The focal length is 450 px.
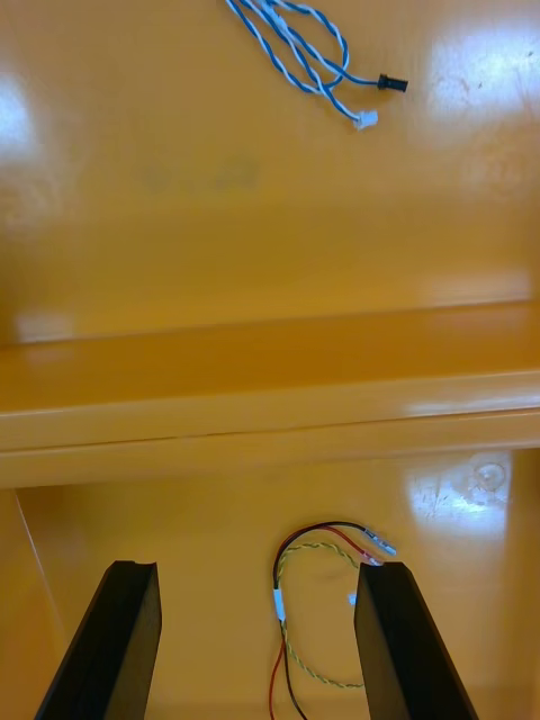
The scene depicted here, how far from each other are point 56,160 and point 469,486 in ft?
0.84

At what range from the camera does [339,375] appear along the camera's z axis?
0.15 m

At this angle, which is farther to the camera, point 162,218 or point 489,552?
point 489,552

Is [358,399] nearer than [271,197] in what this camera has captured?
Yes

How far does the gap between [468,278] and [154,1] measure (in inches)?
6.53

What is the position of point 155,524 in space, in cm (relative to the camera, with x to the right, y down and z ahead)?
(-5.9, 9.3, 24.8)

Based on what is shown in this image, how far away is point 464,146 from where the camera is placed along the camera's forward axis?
0.18 meters

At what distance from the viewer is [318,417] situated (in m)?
0.15

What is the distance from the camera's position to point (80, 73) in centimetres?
16.8

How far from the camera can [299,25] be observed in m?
0.16

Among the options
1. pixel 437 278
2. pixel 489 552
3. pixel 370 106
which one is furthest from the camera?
pixel 489 552

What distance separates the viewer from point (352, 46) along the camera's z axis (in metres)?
0.17

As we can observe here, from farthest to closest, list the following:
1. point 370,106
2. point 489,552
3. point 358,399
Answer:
point 489,552 → point 370,106 → point 358,399

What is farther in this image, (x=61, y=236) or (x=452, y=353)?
(x=61, y=236)

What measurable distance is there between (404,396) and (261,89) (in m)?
0.13

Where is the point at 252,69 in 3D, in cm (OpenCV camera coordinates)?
(-0.3, -11.1, 16.7)

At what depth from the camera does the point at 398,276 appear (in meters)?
0.20

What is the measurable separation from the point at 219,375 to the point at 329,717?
293 millimetres

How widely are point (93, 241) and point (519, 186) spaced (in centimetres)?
18.1

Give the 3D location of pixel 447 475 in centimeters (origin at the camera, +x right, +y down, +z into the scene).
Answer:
(10.1, 6.2, 23.8)

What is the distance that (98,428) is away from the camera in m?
0.15

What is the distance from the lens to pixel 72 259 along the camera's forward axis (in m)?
0.19
